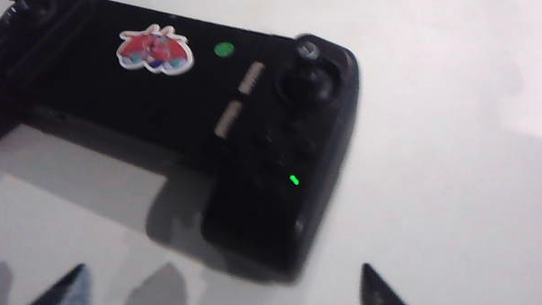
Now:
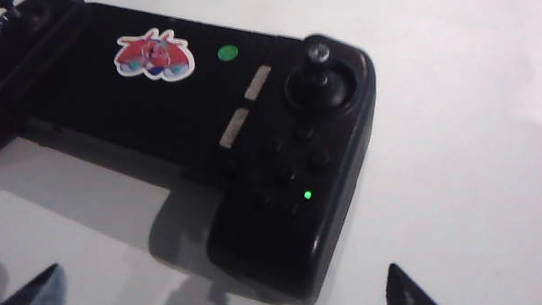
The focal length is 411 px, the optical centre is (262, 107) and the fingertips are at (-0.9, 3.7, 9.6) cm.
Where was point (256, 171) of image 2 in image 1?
[248, 158]
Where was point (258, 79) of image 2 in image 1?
[251, 74]
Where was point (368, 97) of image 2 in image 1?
[351, 92]
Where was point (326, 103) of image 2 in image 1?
[313, 97]
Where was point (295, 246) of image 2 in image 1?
[281, 226]
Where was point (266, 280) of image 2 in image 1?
[253, 256]
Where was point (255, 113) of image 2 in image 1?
[247, 105]
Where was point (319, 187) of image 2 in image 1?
[304, 173]
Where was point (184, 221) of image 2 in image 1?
[179, 205]
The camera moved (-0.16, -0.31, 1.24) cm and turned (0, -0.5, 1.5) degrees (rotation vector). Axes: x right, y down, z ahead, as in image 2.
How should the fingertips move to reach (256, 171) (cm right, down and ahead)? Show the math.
In image 1: (248, 158)
Lens distortion: small
Without the rotation = (248, 158) rotated by (0, 0.5, -1.5) degrees = (253, 158)
Parallax in y = 158 − 171 = -13 px
Pixels from centre = 158 − 107 = 51 px
Depth = (focal length × move down − pixels from centre × move ahead) / parallax = (411 × (-0.31) − 51 × 1.24) / (-13) = (-127.41 − 63.24) / (-13) = -190.65 / (-13) = 14.7 cm
Right of the camera = (x − centre x) × depth / focal length = (256 − 262) × 14.7 / 411 = -0.2 cm
Down from the camera = (y − centre y) × depth / focal length = (171 − 107) × 14.7 / 411 = 2.3 cm
Offset = (right, down, depth) − fingertips = (-0.2, 2.3, 14.7) − (-0.9, 3.7, 9.6) = (0.7, -1.4, 5.1) cm
If I closed now, would that point be between the fingertips? no
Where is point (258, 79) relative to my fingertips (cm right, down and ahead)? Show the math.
In image 1: (251, 74)
Lens distortion: small
Without the rotation = (251, 74) rotated by (0, 0.5, -1.5) degrees = (254, 74)
Parallax in y = 74 − 79 = -5 px, too small to triangulate
Estimated depth ≈ 18.2 cm
Right of the camera = (x − centre x) × depth / focal length = (258 − 262) × 18.2 / 411 = -0.2 cm
Down from the camera = (y − centre y) × depth / focal length = (79 − 107) × 18.2 / 411 = -1.2 cm
Offset = (right, down, depth) − fingertips = (-0.2, -1.2, 18.2) − (-0.9, 3.7, 9.6) = (0.7, -4.9, 8.6) cm
If I closed now, would that point be between the fingertips? no
